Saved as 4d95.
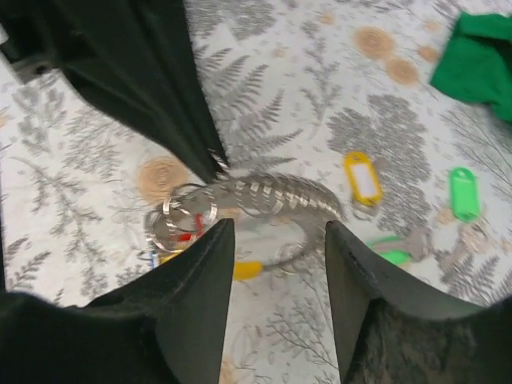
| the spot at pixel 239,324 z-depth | 268 mm |
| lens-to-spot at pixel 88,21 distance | 128 mm |
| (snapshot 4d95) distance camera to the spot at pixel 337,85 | 345 mm |
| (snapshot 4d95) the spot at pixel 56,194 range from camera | 295 mm |
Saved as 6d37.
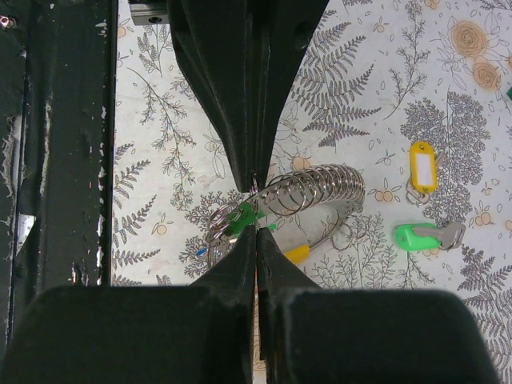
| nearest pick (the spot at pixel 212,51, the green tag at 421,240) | The spot at pixel 212,51 |
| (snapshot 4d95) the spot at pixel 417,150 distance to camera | 325 mm |
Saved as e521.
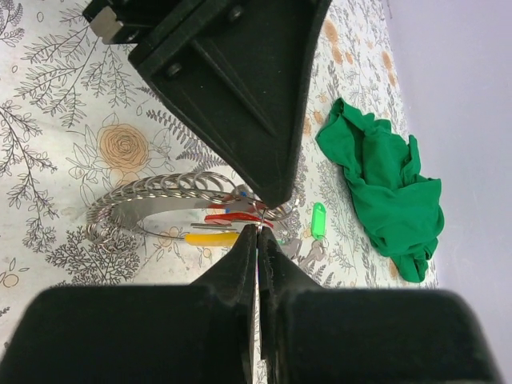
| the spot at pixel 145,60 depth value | 106 mm |
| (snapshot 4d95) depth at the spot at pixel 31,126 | 315 mm |
